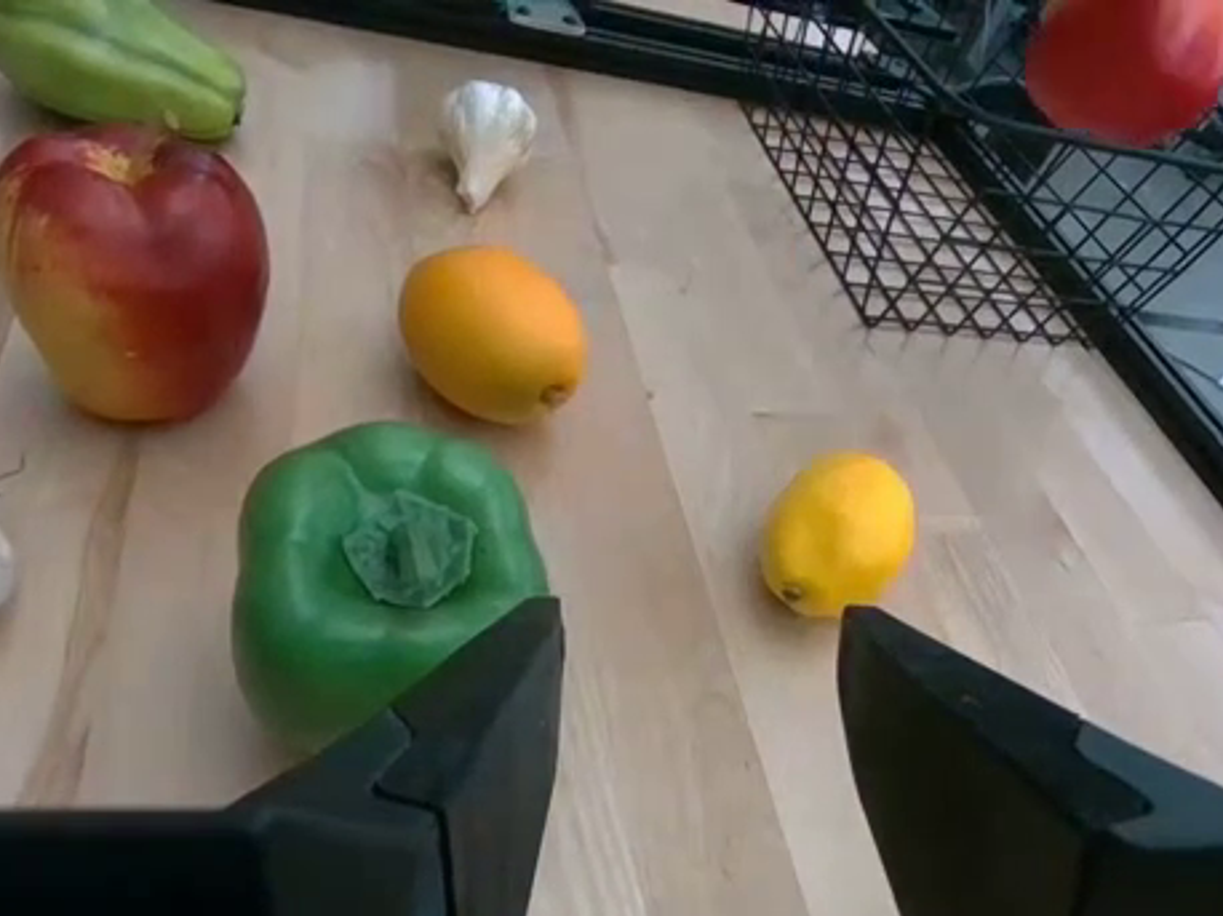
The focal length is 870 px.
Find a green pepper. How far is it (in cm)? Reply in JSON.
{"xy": [391, 559], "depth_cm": 19.4}
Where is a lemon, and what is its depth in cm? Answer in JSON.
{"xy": [842, 519], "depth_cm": 29.0}
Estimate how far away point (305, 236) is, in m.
0.374
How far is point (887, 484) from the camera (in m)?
0.305
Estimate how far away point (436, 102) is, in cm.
48.2
